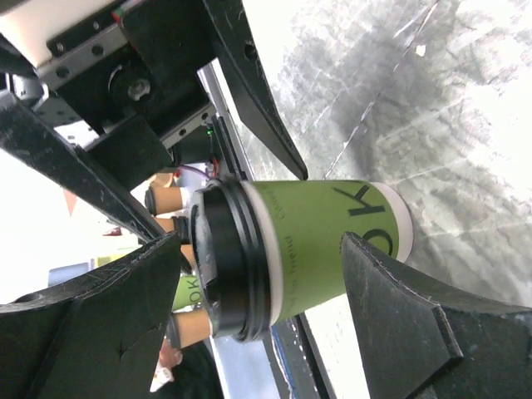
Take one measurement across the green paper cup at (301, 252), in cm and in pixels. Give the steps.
Physical size ≈ 6.8 cm
Opposite edges: (301, 181), (301, 312)
Size in the image = 312 - 181 = 131 px
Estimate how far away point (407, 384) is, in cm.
7.8
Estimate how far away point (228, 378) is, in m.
0.716
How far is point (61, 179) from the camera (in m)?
0.161
